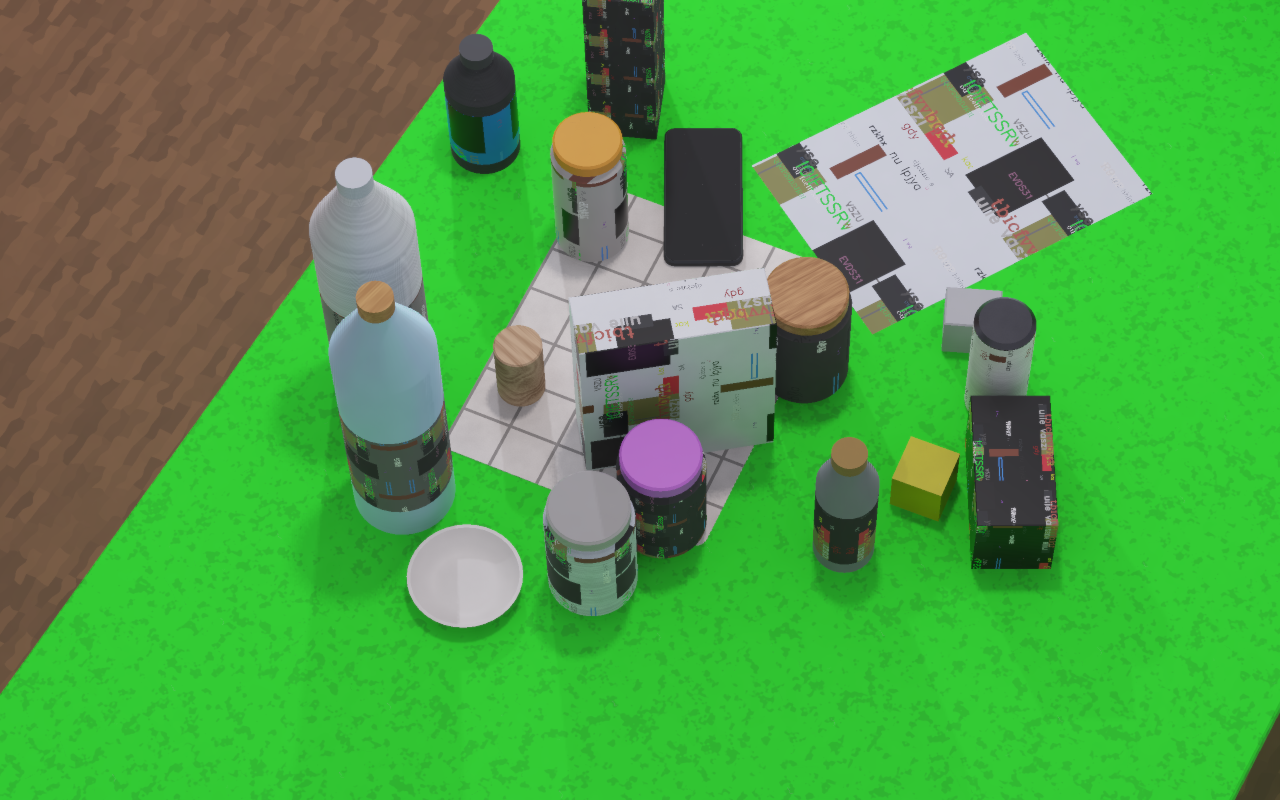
- straight-line distance the box at (675, 362) to pixel (583, 186): 0.22 m
- pixel (432, 471) / the bottle at (392, 413) distance: 0.12 m
- the jar at (810, 328) range from camera: 2.95 m
- Euclidean the jar at (810, 328)–the bowl at (464, 575): 0.36 m
- pixel (601, 431) depth from viewpoint: 2.97 m
- the box at (675, 362) depth: 2.89 m
